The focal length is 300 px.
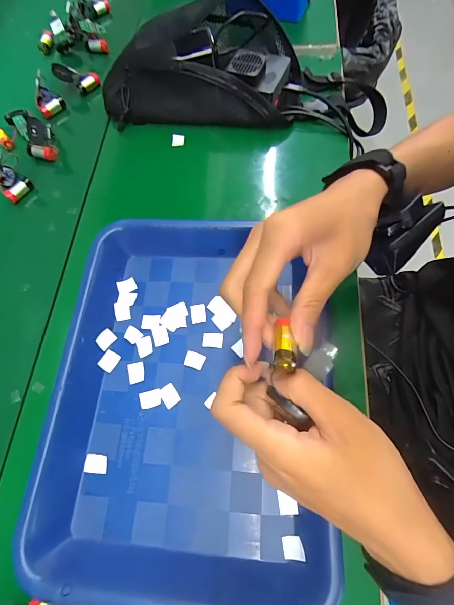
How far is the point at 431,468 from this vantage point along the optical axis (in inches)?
7.95

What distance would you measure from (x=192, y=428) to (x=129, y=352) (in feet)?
0.333

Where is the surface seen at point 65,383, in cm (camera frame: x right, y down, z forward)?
(-14.9, 7.5, 28.0)

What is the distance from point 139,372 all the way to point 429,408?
0.306 m

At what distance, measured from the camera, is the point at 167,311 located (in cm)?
33.0

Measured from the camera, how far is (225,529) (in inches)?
10.09

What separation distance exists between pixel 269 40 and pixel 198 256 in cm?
33.5

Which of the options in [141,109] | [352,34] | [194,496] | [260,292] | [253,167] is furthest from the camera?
[352,34]

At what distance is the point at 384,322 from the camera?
36.5cm

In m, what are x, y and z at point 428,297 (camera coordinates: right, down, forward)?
(0.221, -0.005, 0.331)

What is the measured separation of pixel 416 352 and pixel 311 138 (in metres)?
0.309

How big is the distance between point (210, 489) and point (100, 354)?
0.546ft

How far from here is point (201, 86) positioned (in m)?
0.389

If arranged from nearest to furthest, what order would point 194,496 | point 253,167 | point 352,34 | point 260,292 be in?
point 260,292
point 194,496
point 253,167
point 352,34

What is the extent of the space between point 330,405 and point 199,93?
410 millimetres

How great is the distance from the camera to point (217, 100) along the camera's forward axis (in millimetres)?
399

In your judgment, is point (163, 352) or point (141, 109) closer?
point (163, 352)

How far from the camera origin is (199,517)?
0.260m

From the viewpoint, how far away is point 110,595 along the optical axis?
22.4 cm

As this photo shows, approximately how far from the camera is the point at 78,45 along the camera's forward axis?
1.713 feet

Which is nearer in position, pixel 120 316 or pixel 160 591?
pixel 160 591

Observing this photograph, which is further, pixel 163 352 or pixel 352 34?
pixel 352 34

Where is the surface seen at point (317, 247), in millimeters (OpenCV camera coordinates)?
(59, -36, 197)
